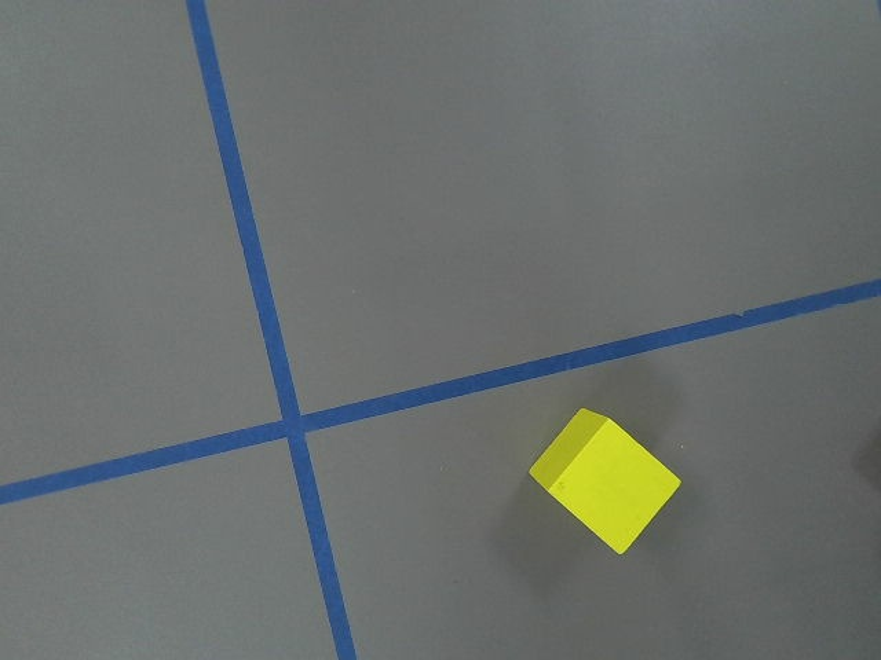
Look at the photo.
width of the yellow block at (595, 468), in millimeters?
=> 64
What's the camera's distance to the yellow block at (595, 468), in millimeters?
=> 321
